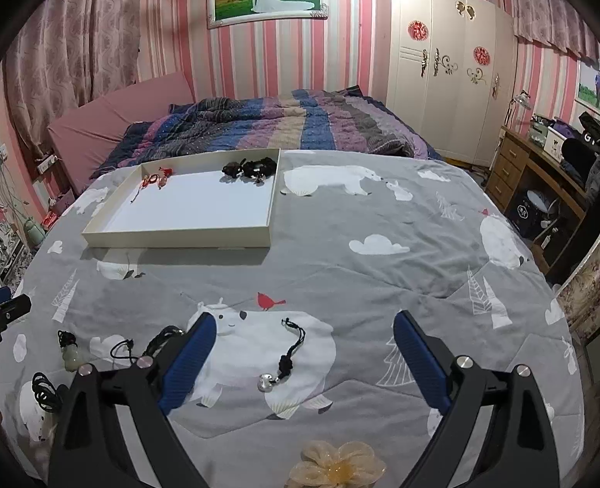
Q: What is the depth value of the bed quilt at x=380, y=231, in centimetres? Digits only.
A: 31.6
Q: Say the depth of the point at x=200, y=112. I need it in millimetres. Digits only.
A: 1537
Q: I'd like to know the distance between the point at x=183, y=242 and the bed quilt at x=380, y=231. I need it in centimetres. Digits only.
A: 26.5
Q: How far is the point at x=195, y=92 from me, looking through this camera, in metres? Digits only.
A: 2.343
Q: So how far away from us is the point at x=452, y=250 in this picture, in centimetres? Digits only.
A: 28.6
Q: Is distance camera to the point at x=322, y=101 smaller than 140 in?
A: yes
